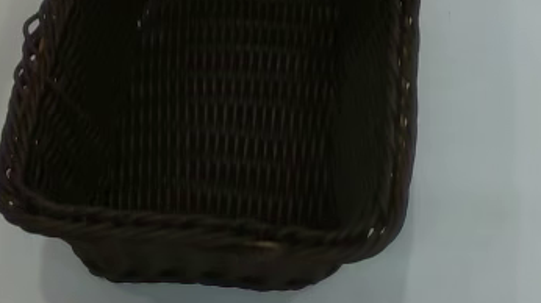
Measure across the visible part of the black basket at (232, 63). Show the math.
Actual size ≈ 20.5 cm
Opposite edges: (38, 11), (416, 97)
Size in the image = √((416 − 38)² + (97 − 11)²) = 388 px
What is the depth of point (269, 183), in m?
0.549
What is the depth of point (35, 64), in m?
0.484
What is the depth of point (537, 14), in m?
0.632
